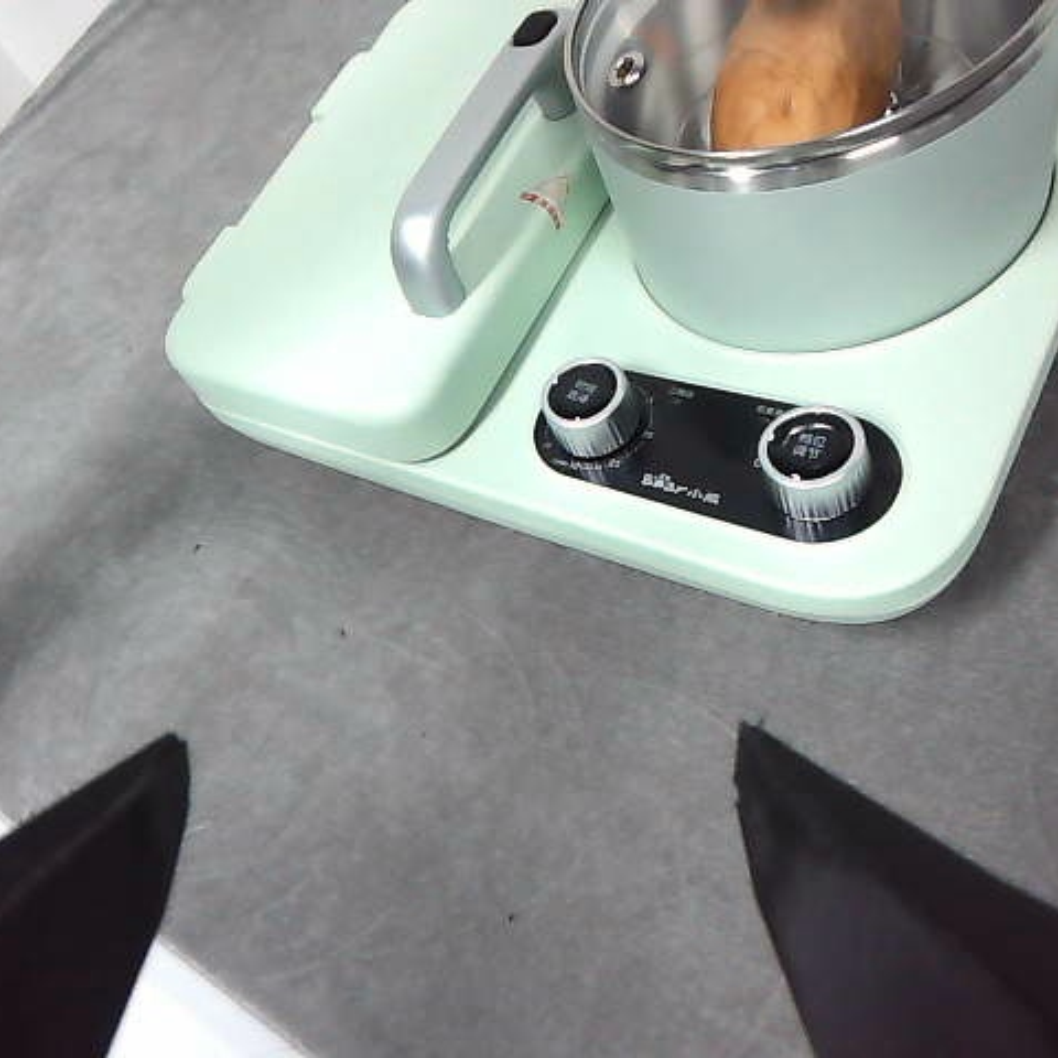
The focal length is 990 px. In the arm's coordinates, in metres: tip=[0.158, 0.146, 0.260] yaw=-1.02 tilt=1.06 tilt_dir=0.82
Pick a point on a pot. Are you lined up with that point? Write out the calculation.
Pot: pixel (843, 241)
Spot straight below the gripper: (808, 1053)
Gap right in the picture: about 0.071 m
Gap up in the picture: about 0.207 m
Picture right, in the arm's axes = (cos(yaw), sin(yaw)) = (cos(-1.02), sin(-1.02)) = (0.523, -0.852)
Picture up, in the arm's axes = (-sin(yaw), cos(yaw)) = (0.852, 0.523)
Move = gap right * picture right + gap up * picture up = 0.071 * (0.523, -0.852) + 0.207 * (0.852, 0.523) = (0.213, 0.048) m
New position = tip + move = (0.158, 0.146) + (0.213, 0.048) = (0.371, 0.194) m
Distance to move = sqrt(0.213^2 + 0.048^2) = 0.218 m
Lined up (within 0.02 m)? 0.218 >= 0.02, so no
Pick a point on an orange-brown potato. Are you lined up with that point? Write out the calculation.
Orange-brown potato: pixel (812, 65)
Spot straight below the gripper: (808, 1053)
Gap right in the picture: about 0.077 m
Gap up in the picture: about 0.261 m
Picture right, in the arm's axes = (cos(yaw), sin(yaw)) = (cos(-1.02), sin(-1.02)) = (0.523, -0.852)
Picture up, in the arm's axes = (-sin(yaw), cos(yaw)) = (0.852, 0.523)
Move = gap right * picture right + gap up * picture up = 0.077 * (0.523, -0.852) + 0.261 * (0.852, 0.523) = (0.263, 0.071) m
New position = tip + move = (0.158, 0.146) + (0.263, 0.071) = (0.421, 0.217) m
Distance to move = sqrt(0.263^2 + 0.071^2) = 0.272 m
Lined up (within 0.02 m)? 0.272 >= 0.02, so no
